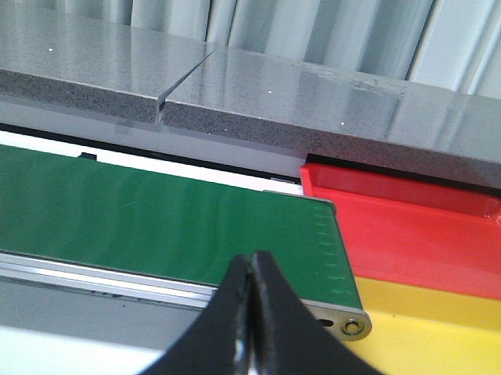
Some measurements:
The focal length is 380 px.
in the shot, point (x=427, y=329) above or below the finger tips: below
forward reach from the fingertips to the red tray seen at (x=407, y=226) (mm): 352
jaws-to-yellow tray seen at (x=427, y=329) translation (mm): 158 to the right / 177 down / 177 forward
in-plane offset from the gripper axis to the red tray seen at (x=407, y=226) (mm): 209 to the right / 167 down
